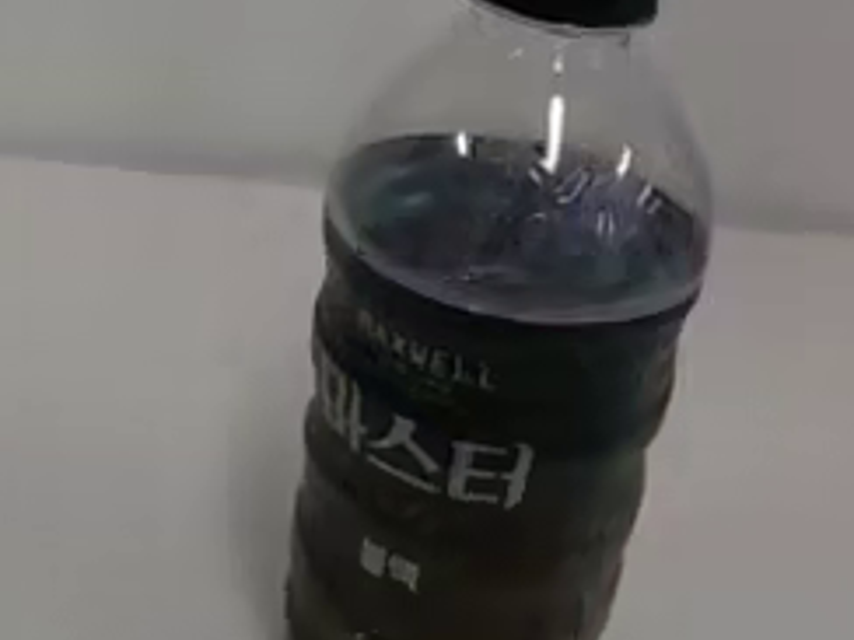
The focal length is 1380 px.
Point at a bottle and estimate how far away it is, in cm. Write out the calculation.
Location: (516, 264)
Endpoints: (324, 289), (680, 324)
Size in pixels = sqrt((680 - 324)**2 + (324 - 289)**2) = 358 px
True size ~ 6.2 cm
Depth = focal length * true size / size in pixels = 1380 * 6.2 / 358 = 23.9 cm
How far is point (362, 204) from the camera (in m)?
0.231
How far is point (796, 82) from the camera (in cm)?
49.3
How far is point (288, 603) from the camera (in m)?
0.299
